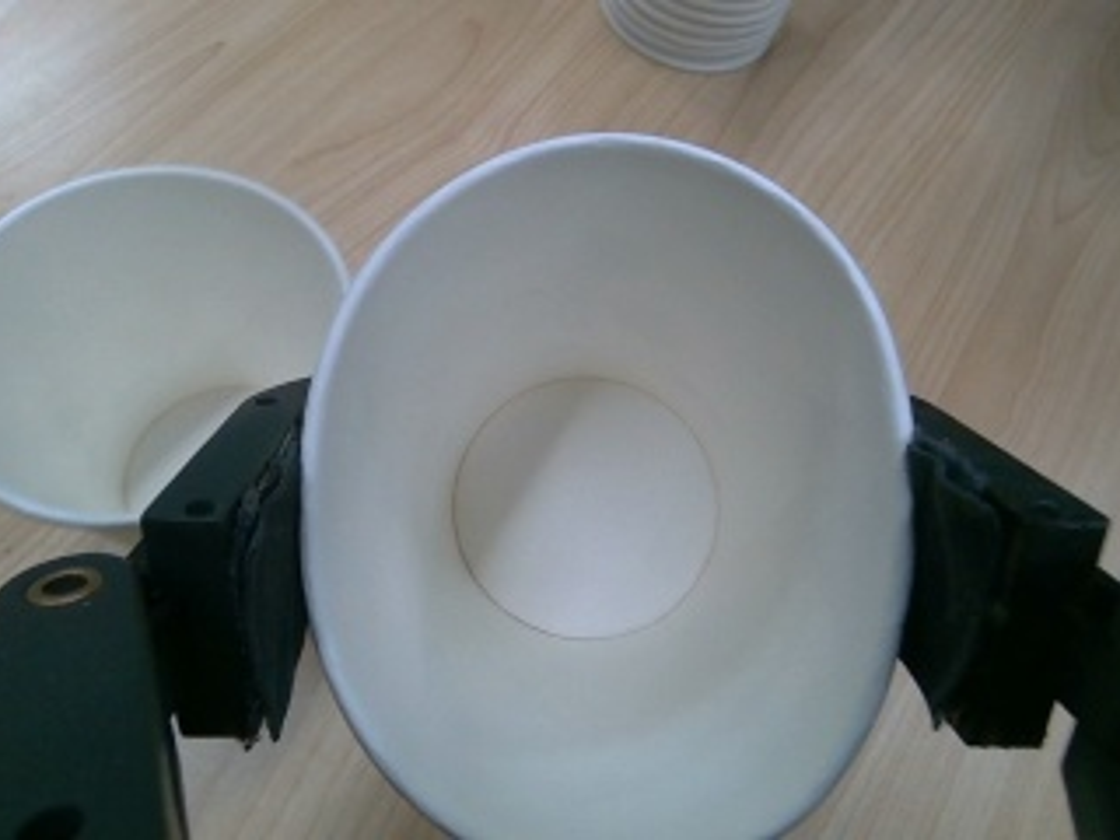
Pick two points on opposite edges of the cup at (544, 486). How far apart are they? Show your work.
Actual span: about 6.9 cm
Endpoints: (306, 486), (904, 486)
Span in pixels = 904 - 306 = 598 px
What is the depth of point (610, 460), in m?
0.140
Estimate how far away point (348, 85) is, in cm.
26.9
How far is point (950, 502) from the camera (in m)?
0.079
